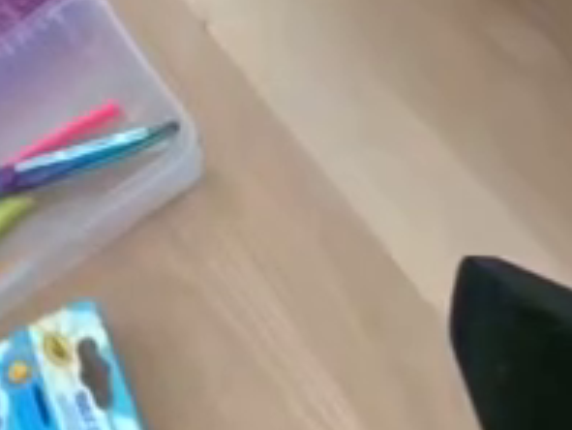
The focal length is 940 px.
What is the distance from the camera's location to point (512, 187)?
15.80 inches

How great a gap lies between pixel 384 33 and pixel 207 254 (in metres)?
0.13

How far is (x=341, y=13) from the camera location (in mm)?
468

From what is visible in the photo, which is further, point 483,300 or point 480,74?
point 480,74

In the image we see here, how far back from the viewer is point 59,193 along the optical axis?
18.19 inches

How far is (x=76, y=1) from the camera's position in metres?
0.48

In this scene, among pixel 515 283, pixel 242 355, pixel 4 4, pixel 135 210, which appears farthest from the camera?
pixel 4 4

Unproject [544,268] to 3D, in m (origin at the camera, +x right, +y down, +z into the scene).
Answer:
(0.092, 0.019, 0.382)

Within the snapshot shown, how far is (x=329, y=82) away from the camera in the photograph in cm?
45.0

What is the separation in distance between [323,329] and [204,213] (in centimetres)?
8.1

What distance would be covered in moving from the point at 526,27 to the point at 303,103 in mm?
100

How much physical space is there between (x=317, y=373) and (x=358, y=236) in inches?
2.37

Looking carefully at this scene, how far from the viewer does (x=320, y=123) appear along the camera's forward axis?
1.446ft

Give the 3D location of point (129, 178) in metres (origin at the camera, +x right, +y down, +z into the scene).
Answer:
(-0.071, -0.016, 0.421)

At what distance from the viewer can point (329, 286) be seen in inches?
15.83

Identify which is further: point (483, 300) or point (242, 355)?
point (242, 355)

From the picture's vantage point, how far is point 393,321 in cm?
38.8

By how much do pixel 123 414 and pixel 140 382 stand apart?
0.113 ft

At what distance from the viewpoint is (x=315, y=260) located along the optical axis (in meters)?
0.41

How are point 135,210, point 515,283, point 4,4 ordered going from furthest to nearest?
point 4,4 > point 135,210 > point 515,283

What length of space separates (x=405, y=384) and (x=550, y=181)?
9.9 cm

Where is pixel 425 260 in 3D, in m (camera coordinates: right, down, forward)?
(0.052, 0.017, 0.396)
